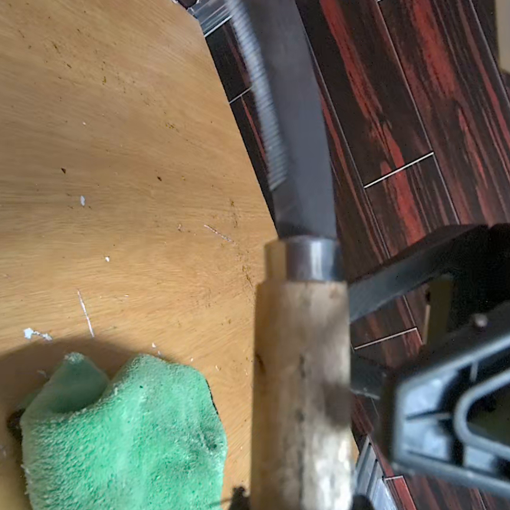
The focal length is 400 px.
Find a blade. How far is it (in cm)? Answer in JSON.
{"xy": [297, 150], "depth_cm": 7.3}
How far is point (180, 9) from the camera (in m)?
0.579
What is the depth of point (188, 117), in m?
0.500
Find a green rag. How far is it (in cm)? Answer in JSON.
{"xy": [124, 443], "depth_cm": 20.9}
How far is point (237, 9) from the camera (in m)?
0.070
